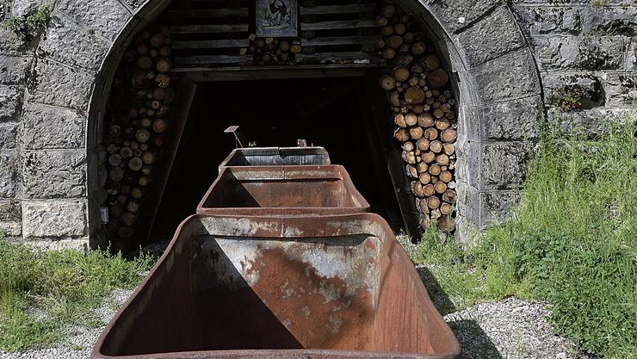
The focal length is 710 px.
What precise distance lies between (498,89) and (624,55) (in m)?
1.00

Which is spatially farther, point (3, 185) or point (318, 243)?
point (3, 185)

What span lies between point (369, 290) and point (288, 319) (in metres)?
0.37

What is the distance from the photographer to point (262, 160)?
5.86 metres

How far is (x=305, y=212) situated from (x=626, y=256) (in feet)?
5.78

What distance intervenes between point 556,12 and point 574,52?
33cm

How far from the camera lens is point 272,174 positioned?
16.2 feet

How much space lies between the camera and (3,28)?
16.8 ft

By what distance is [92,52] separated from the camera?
5151 millimetres

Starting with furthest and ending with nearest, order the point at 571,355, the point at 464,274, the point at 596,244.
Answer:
1. the point at 464,274
2. the point at 596,244
3. the point at 571,355

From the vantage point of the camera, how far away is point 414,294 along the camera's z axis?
2.39 metres

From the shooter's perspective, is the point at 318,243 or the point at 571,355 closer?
the point at 318,243

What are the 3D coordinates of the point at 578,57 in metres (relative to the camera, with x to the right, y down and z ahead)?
(1.95, -0.92, 5.45)

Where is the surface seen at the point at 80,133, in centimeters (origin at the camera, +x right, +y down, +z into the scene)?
(-177, -34, 519)

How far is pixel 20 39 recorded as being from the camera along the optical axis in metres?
5.12

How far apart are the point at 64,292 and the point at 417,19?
346 centimetres

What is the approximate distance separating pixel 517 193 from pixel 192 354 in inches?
162

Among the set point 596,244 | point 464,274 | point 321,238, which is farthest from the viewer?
point 464,274

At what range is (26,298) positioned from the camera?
180 inches

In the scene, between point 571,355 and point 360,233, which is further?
point 571,355

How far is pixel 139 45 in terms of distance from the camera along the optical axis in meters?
6.03

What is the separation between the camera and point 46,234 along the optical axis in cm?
523

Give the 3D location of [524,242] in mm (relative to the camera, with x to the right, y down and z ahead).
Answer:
(1336, 406, 4745)
